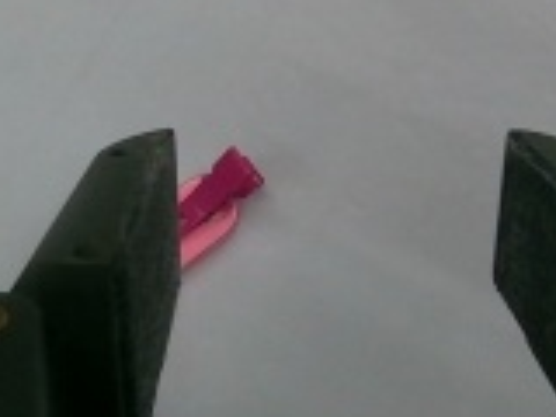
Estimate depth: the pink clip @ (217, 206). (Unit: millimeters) 157
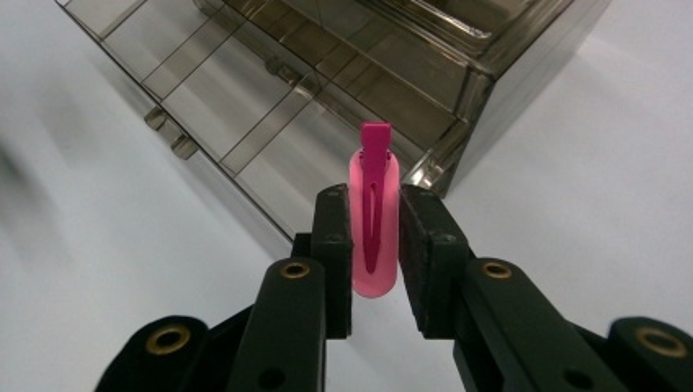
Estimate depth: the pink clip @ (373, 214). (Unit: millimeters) 96
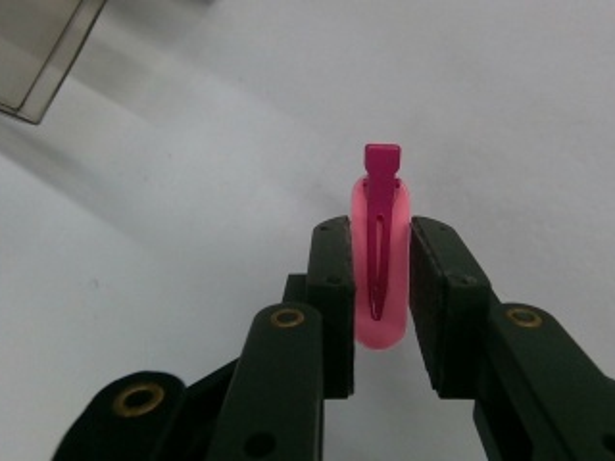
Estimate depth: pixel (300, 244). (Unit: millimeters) 141
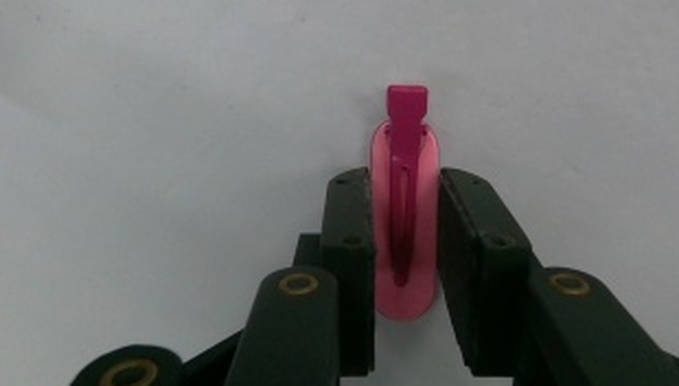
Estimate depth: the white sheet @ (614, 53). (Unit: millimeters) 101
